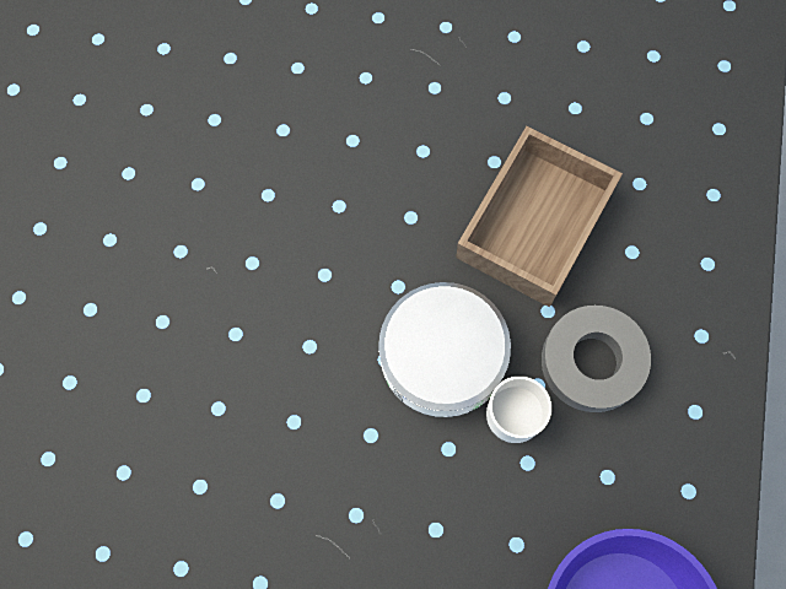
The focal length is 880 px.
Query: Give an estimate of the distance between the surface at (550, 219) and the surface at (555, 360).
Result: 0.105 meters
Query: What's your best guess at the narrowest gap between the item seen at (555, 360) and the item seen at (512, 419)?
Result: 0.011 meters
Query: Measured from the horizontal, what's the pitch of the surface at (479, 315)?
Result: 0 degrees
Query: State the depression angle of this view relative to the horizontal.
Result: 74 degrees
